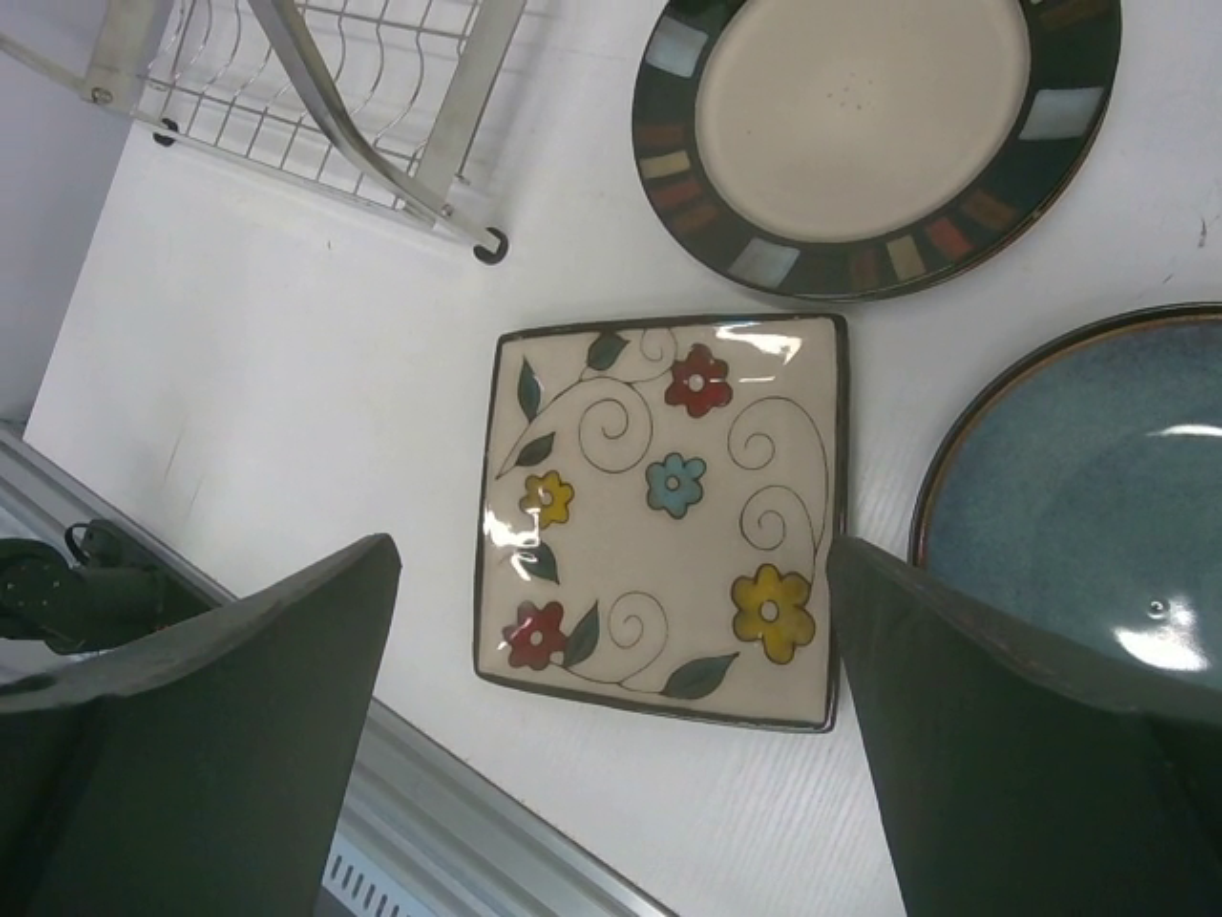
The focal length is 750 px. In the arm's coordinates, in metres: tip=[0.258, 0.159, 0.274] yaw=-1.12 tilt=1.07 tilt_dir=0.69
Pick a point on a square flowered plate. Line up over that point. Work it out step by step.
Square flowered plate: at (663, 459)
Spot straight below the gripper: (808, 564)
Offset right in the image ≈ -0.079 m
Offset up in the image ≈ 0.059 m
Image right, in the arm's axes = (cos(yaw), sin(yaw)) = (cos(-1.12), sin(-1.12)) = (0.436, -0.900)
Image up, in the arm's axes = (-sin(yaw), cos(yaw)) = (0.900, 0.436)
Move = offset right × image right + offset up × image up = -0.079 × (0.436, -0.900) + 0.059 × (0.900, 0.436) = (0.019, 0.097) m
Target = tip + move = (0.258, 0.159) + (0.019, 0.097) = (0.277, 0.256) m
Distance to move = √(0.019² + 0.097²) = 0.099 m
Lined up already (within 0.02 m)? 0.099 ≥ 0.02, so no
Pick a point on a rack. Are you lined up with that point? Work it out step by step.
Rack: at (319, 86)
Spot straight below the gripper: (808, 564)
Offset right in the image ≈ -0.186 m
Offset up in the image ≈ 0.217 m
Image right, in the arm's axes = (cos(yaw), sin(yaw)) = (cos(-1.12), sin(-1.12)) = (0.436, -0.900)
Image up, in the arm's axes = (-sin(yaw), cos(yaw)) = (0.900, 0.436)
Move = offset right × image right + offset up × image up = -0.186 × (0.436, -0.900) + 0.217 × (0.900, 0.436) = (0.114, 0.262) m
Target = tip + move = (0.258, 0.159) + (0.114, 0.262) = (0.372, 0.421) m
Distance to move = √(0.114² + 0.262²) = 0.286 m
Lined up (within 0.02 m)? 0.286 ≥ 0.02, so no
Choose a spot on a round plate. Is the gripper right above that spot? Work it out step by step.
Round plate: at (833, 148)
Spot straight below the gripper: (808, 564)
Offset right in the image ≈ 0.024 m
Offset up in the image ≈ 0.207 m
Image right, in the arm's axes = (cos(yaw), sin(yaw)) = (cos(-1.12), sin(-1.12)) = (0.436, -0.900)
Image up, in the arm's axes = (-sin(yaw), cos(yaw)) = (0.900, 0.436)
Move = offset right × image right + offset up × image up = 0.024 × (0.436, -0.900) + 0.207 × (0.900, 0.436) = (0.197, 0.069) m
Target = tip + move = (0.258, 0.159) + (0.197, 0.069) = (0.455, 0.228) m
Distance to move = √(0.197² + 0.069²) = 0.209 m
Lined up (within 0.02 m)? 0.209 ≥ 0.02, so no
